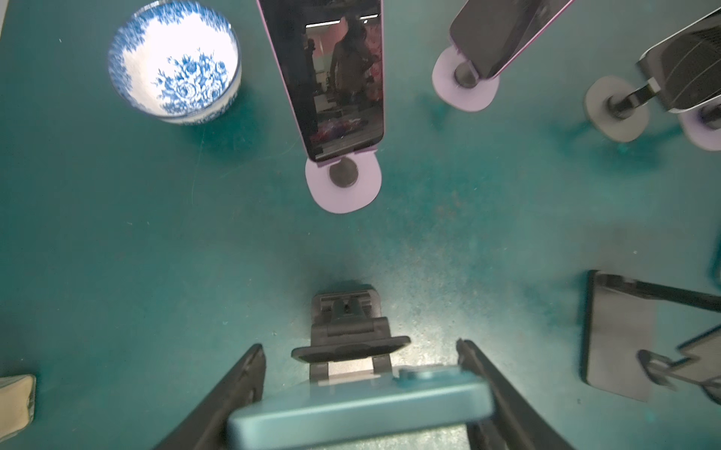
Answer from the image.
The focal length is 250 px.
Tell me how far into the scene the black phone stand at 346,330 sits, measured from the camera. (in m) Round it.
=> Looks like 0.16 m.
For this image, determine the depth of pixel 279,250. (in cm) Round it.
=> Looks like 27 cm.
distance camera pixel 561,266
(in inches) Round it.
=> Somewhere near 11 in.
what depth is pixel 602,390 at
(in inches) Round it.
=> Roughly 10 in from the viewpoint.
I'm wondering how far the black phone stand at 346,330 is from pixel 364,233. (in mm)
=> Somewhere around 130 mm.
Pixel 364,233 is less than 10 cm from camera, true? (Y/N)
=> N.
